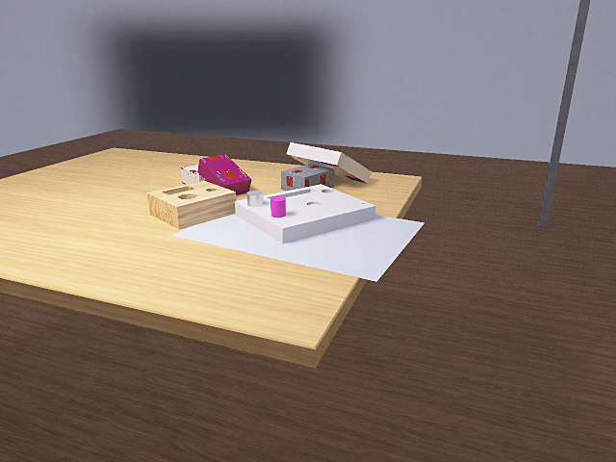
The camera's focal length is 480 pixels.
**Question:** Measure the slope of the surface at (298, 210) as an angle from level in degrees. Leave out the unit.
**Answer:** 0

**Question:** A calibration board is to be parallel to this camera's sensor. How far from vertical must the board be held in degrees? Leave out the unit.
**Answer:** 22

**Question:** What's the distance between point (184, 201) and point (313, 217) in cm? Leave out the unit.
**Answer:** 25

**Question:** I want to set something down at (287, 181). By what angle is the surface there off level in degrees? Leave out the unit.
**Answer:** 90

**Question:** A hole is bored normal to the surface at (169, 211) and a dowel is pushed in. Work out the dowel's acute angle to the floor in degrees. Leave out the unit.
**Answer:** 0

